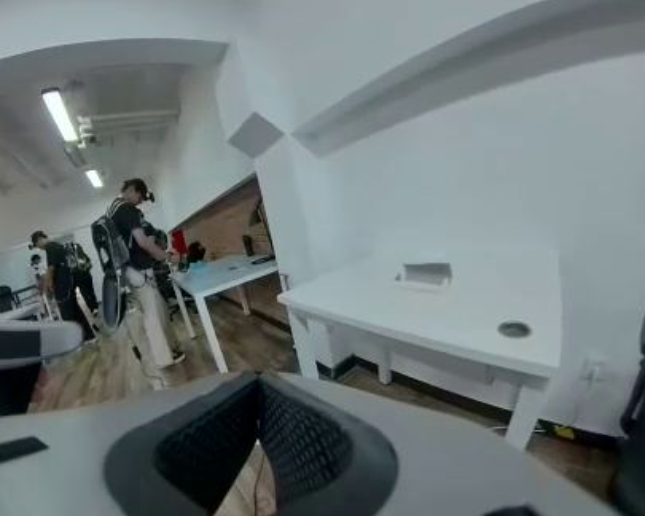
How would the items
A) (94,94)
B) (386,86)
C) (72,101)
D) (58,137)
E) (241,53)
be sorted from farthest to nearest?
(58,137)
(94,94)
(72,101)
(241,53)
(386,86)

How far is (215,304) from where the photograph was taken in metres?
3.29

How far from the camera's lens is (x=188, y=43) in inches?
35.77

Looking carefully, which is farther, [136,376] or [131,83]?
[131,83]

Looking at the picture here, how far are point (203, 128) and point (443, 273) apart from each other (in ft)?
8.13

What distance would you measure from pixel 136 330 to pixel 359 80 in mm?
3701

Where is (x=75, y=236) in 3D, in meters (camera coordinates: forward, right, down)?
(3.536, -5.352, -0.456)

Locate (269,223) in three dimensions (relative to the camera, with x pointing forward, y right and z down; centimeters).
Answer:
(155.4, -34.4, -22.8)

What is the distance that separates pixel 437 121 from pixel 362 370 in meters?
1.44

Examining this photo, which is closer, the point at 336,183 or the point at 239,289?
the point at 336,183

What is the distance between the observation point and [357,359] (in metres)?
1.56

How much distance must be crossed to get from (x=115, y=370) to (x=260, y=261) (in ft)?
6.10

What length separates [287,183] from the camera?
1298 millimetres

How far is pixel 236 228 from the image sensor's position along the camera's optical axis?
7.841 ft

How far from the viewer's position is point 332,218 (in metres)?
1.39

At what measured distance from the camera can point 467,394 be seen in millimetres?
1034

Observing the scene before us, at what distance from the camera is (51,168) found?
2.70 meters
